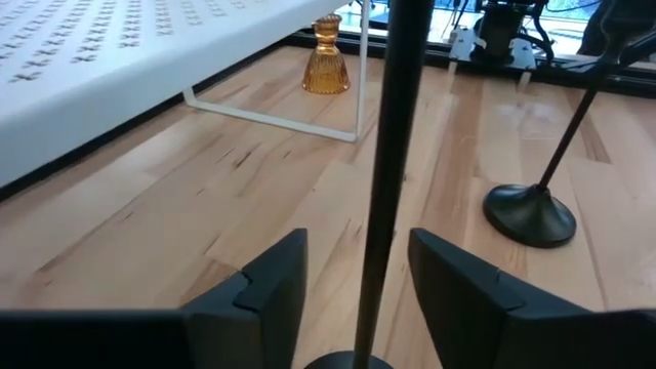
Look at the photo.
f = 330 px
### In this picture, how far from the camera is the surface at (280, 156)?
35.0 centimeters

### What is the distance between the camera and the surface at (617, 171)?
33.8 centimeters

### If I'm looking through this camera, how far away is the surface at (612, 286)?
22.8 centimeters

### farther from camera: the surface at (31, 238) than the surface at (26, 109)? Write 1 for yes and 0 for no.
1

